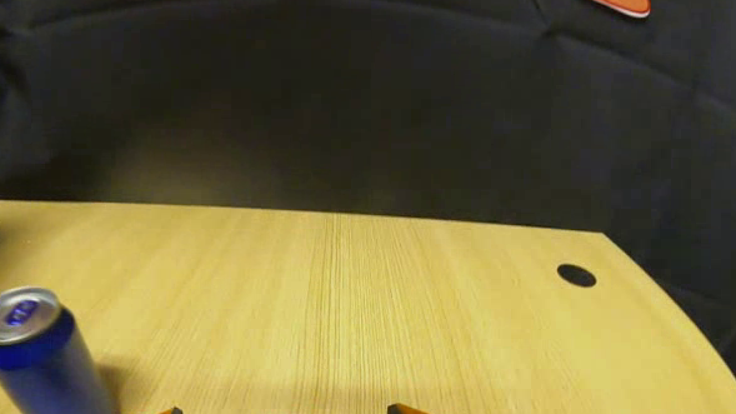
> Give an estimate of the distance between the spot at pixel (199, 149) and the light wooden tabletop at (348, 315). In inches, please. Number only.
11.8
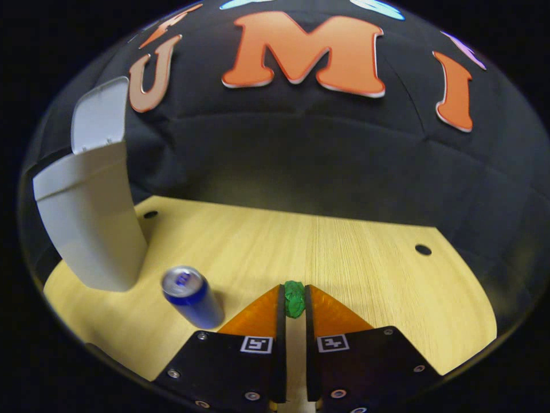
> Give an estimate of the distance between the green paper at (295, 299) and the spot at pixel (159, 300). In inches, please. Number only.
10.7
